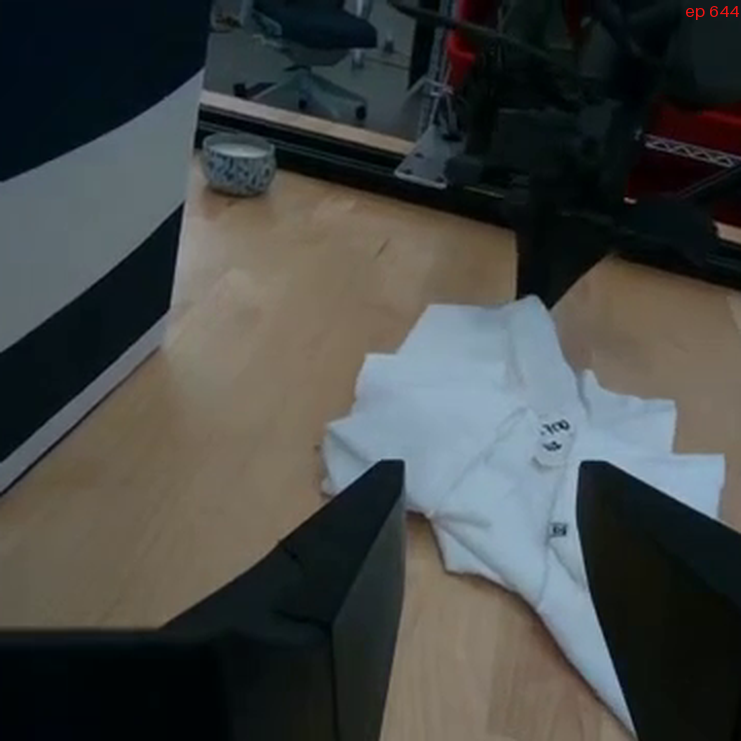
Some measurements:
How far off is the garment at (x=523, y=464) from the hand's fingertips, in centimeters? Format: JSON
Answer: {"result_cm": 22.2}
